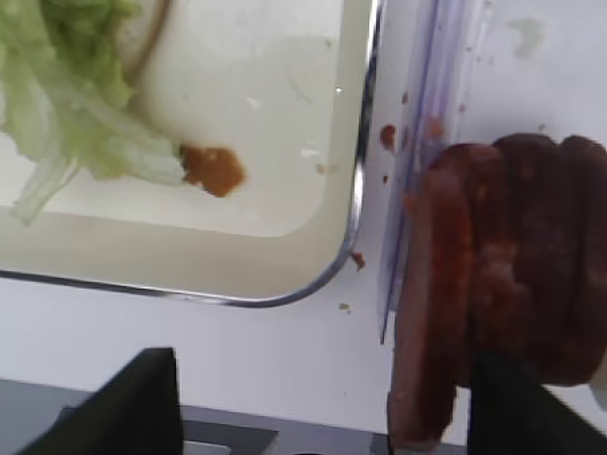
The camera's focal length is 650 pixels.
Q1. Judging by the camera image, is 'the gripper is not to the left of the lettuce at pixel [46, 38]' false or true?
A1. true

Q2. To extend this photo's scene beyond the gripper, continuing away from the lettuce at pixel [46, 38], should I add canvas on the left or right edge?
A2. right

